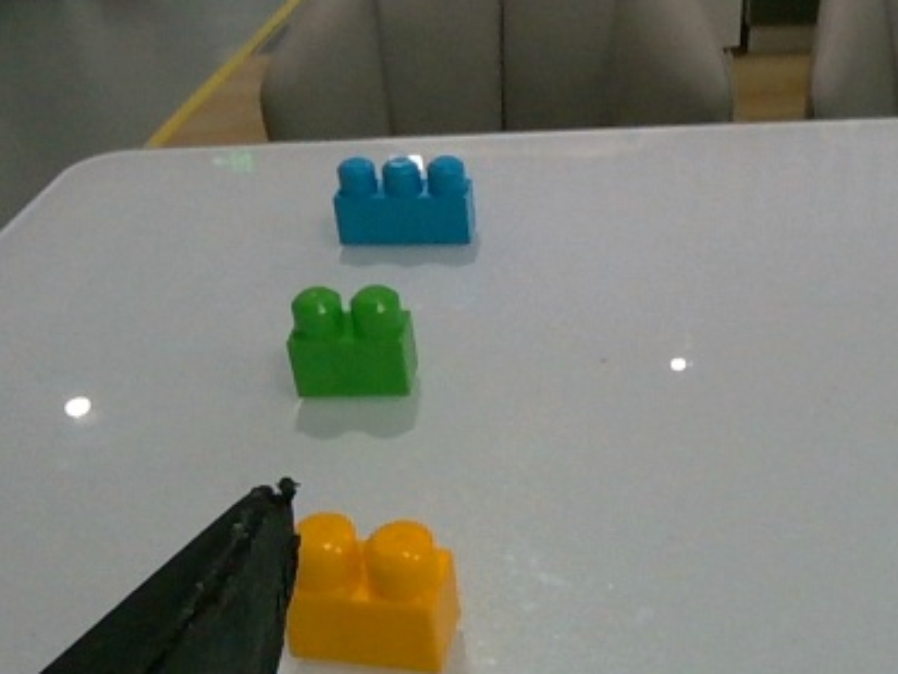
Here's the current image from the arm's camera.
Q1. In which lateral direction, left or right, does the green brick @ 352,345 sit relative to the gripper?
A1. That's left.

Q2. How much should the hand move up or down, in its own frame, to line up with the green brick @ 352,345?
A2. Go 0.228 m down.

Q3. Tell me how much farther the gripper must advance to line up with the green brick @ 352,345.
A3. It's 0.356 m.

